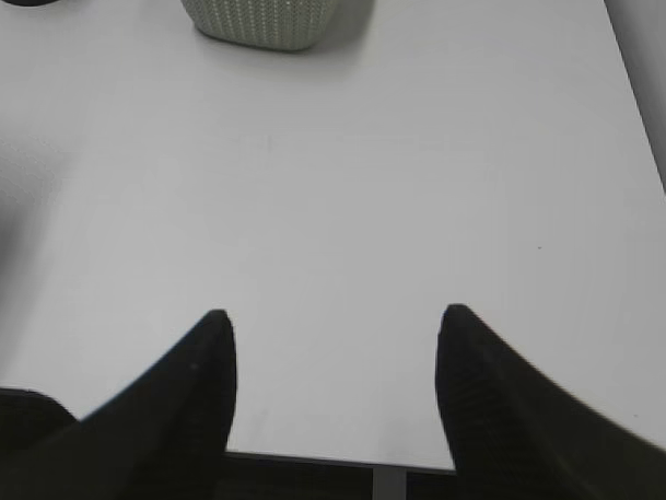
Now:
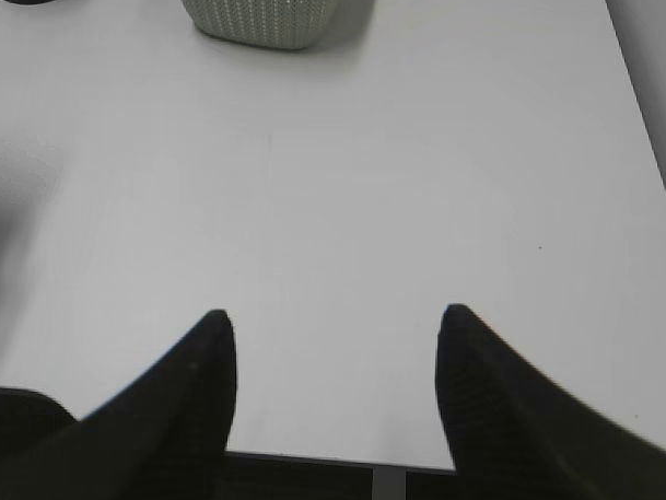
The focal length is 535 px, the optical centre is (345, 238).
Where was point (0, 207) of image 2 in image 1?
[1, 208]
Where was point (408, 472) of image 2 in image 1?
[408, 472]
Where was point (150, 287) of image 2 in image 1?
[151, 288]
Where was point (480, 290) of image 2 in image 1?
[479, 291]
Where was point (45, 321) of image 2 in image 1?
[46, 321]
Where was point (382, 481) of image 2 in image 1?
[381, 482]
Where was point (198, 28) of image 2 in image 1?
[198, 30]
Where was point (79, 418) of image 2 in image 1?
[79, 418]
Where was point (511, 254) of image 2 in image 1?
[510, 256]
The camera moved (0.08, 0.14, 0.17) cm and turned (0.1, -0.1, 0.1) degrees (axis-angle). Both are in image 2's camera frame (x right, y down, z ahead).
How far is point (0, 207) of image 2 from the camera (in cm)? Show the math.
Same point in image 1: (1, 208)
Lens distortion: small
Corrected for the turn = (1, 208) rotated by (-0.1, 0.1, -0.1) degrees = (2, 210)
Disparity in y = 210 − 207 = 3 px, too small to triangulate
Estimated depth ≈ 37.2 cm
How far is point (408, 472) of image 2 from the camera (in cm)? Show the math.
Same point in image 1: (408, 472)
Lens distortion: small
Corrected for the turn = (408, 472) rotated by (-0.1, 0.1, -0.1) degrees = (409, 473)
Disparity in x = 409 − 408 = 1 px, too small to triangulate
Estimated depth ≈ 31.1 cm
